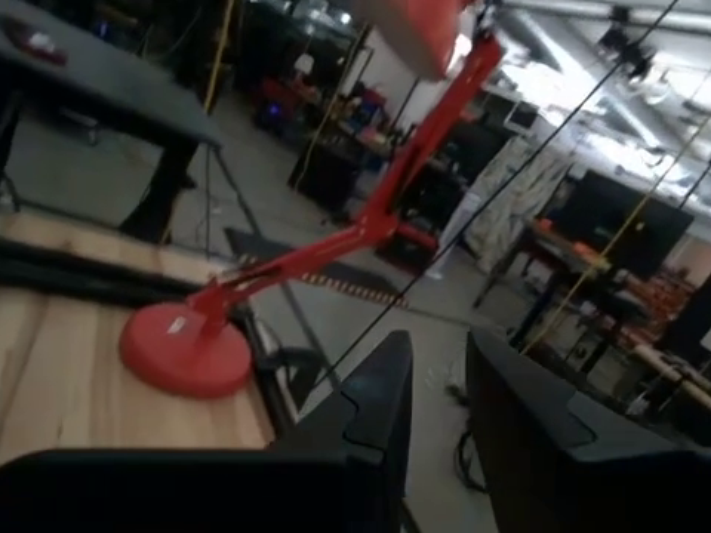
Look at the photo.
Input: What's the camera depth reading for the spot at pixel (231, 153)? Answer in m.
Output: 4.77 meters
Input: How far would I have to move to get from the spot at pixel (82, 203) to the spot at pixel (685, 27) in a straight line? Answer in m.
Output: 4.17 meters
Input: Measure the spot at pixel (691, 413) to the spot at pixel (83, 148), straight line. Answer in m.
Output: 3.77 meters
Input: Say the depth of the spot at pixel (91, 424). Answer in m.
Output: 0.44 meters
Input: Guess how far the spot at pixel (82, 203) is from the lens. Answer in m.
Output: 2.57 meters
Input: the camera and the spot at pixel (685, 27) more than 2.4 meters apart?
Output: yep
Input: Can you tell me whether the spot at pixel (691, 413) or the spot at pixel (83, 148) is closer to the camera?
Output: the spot at pixel (691, 413)
